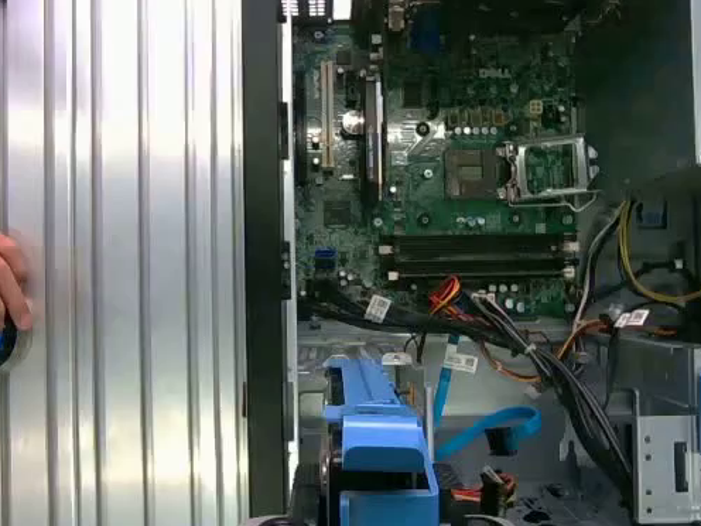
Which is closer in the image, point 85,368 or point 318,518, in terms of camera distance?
point 318,518

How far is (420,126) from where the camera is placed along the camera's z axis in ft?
1.523

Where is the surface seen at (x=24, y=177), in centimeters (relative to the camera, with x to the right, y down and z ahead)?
(-27.6, -7.3, 46.6)

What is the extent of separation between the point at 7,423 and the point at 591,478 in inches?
19.17

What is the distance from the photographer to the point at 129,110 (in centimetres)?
47.3

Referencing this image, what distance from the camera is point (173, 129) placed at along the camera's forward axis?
474 mm

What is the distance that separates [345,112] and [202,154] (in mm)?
126

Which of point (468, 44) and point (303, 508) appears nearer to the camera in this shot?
point (303, 508)

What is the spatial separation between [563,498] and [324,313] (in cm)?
25.2

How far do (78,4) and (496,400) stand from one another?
49.2cm

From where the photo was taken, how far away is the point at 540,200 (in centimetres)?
46.6

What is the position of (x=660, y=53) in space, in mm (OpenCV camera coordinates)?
(198, -134, 363)

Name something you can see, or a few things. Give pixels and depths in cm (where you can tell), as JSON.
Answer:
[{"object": "looped blue cable", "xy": [493, 430]}, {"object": "blue carrier", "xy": [380, 460], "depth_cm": 11.3}]

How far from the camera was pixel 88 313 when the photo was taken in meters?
0.465

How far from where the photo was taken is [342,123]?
1.490 feet

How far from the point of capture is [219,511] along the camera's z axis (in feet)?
1.518

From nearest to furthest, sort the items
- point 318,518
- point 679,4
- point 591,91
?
point 318,518
point 679,4
point 591,91

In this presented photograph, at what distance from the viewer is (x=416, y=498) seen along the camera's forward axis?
112 millimetres
